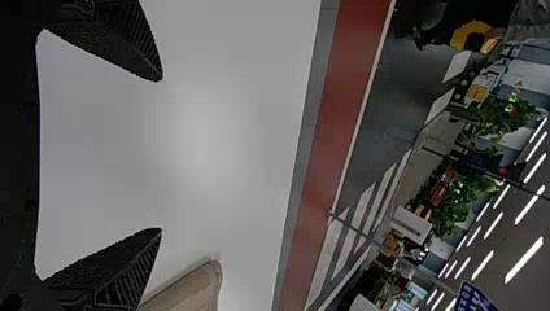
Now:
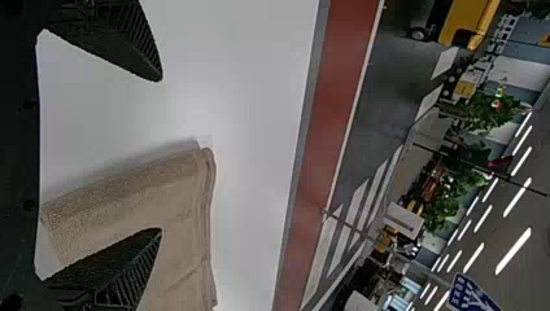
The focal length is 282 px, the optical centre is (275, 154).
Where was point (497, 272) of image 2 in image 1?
[506, 281]
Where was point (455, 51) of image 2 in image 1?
[468, 54]
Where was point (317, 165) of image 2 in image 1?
[323, 167]
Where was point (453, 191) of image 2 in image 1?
[463, 196]
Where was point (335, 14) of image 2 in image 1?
[344, 17]
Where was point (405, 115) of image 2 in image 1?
[415, 118]
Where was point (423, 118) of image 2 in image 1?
[433, 122]
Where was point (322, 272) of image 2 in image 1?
[327, 274]
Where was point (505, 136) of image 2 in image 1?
[518, 142]
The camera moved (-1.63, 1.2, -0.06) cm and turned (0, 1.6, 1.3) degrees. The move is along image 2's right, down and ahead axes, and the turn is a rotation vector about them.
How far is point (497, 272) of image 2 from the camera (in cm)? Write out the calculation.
Match in image 1: (506, 281)
Lens distortion: small
With the camera's turn undone = (506, 281) rotated by (0, -1.6, -1.3) degrees = (496, 273)
Parallax in x = 496 − 497 = -1 px, too small to triangulate
Depth by eye ≈ 556.1 cm
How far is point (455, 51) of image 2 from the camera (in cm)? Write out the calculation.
Match in image 1: (468, 54)
Lens distortion: small
With the camera's turn undone = (468, 54) rotated by (0, -1.6, -1.3) degrees = (454, 52)
Parallax in x = 454 − 455 = -1 px, too small to triangulate
Depth by eye ≈ 664.7 cm
